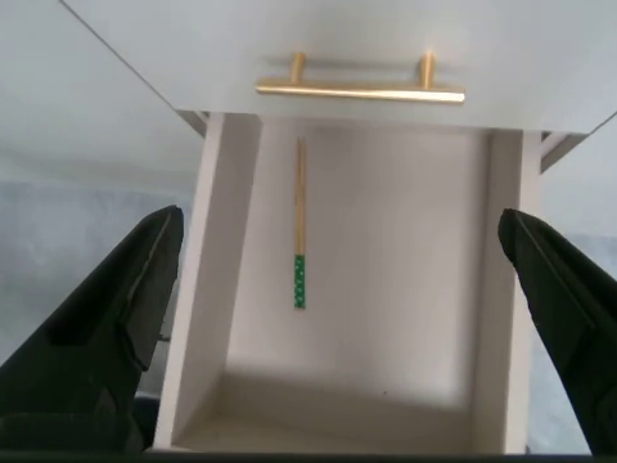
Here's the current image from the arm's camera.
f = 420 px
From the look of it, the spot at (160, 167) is 637 mm from the camera.
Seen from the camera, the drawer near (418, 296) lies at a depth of 565 mm.
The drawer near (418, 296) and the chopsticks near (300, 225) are 191 mm apart.
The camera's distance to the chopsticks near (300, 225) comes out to 603 mm.
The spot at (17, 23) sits 298 mm from the camera.
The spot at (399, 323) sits 561 mm from the camera.
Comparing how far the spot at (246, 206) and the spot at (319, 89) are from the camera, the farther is the spot at (246, 206).
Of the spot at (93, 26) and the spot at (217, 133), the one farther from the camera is the spot at (217, 133).
